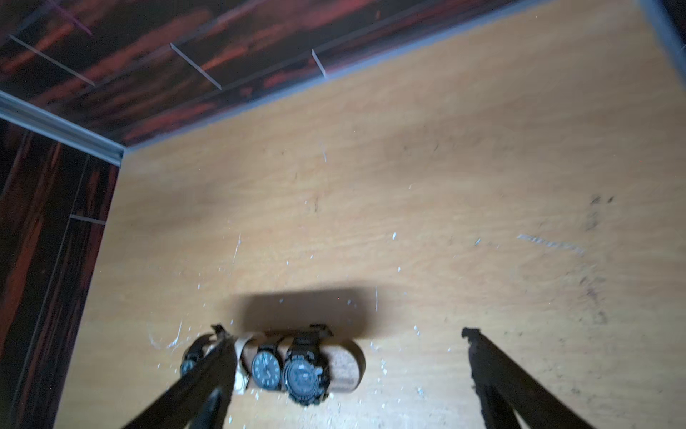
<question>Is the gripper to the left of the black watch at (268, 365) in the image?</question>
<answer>no</answer>
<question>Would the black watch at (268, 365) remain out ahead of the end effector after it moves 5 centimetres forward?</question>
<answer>yes</answer>
